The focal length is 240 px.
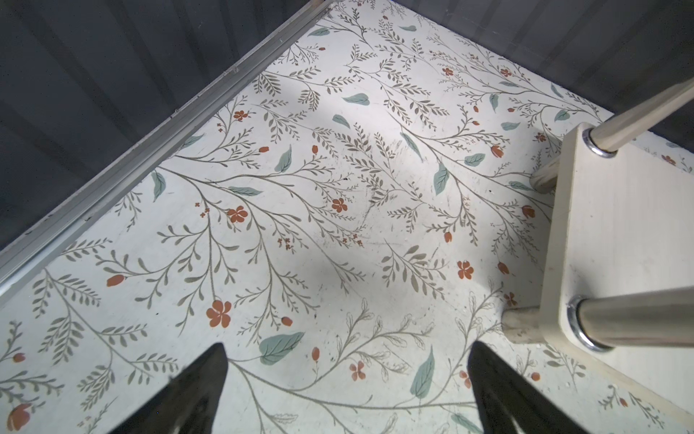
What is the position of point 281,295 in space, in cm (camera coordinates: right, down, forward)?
(-5.2, 5.8, 19.3)

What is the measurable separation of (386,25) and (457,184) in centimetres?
25.3

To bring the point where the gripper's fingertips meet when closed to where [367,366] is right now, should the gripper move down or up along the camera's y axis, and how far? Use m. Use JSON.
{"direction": "down", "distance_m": 0.053}

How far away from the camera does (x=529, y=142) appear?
11.88 inches

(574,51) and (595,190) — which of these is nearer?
(595,190)

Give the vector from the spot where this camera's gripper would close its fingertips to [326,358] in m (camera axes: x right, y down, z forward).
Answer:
(-0.015, 0.047, 0.086)

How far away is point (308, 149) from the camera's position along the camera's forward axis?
25.1 centimetres

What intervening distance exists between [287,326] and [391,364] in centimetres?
8.3

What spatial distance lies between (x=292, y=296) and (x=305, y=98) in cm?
20.2

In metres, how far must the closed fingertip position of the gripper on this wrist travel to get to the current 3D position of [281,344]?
0.10

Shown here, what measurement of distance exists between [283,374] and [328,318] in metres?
0.05

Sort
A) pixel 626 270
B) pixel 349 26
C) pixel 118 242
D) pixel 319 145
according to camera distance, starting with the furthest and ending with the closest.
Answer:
pixel 349 26 > pixel 319 145 > pixel 118 242 > pixel 626 270

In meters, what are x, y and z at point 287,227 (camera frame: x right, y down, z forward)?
(-0.052, 0.009, 0.215)

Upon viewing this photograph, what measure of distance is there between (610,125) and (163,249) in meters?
0.38

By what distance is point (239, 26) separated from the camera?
1.078ft

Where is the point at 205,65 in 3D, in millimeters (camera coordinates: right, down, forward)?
(-181, -180, 312)

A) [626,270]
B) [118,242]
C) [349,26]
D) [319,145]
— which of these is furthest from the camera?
[349,26]

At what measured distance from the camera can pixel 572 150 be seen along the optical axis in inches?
8.45

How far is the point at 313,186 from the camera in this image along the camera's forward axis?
235 millimetres

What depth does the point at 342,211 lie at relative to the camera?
228 mm

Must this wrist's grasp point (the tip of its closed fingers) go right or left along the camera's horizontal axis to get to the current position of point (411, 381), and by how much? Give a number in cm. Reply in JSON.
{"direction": "right", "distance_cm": 4.8}

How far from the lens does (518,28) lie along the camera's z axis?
0.37 m

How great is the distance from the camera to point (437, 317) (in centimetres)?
20.3

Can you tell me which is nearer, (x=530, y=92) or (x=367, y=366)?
(x=367, y=366)

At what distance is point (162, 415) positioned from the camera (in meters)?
0.06

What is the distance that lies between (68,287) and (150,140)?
0.17m

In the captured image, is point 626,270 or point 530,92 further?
point 530,92
